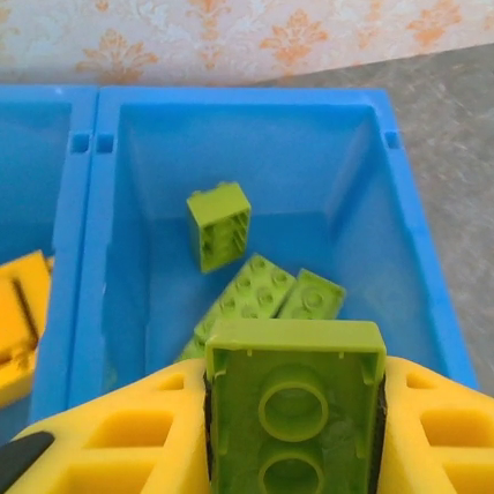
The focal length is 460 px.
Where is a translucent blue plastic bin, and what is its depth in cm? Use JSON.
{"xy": [7, 154], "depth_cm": 23.9}
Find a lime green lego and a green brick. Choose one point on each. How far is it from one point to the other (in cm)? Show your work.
Lime green lego: pixel (294, 383), depth ≈ 7.4 cm
Green brick: pixel (314, 298), depth ≈ 28.8 cm
Offset across the image ≈ 2.9 cm
Depth offset = 28.8 − 7.4 = 21.4 cm
Straight-line distance = √(offset across the image² + depth offset²) = √(2.9² + 21.4²) = 21.6 cm
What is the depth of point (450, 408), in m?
0.070
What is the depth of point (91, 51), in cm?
32.2
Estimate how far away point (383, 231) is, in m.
0.236
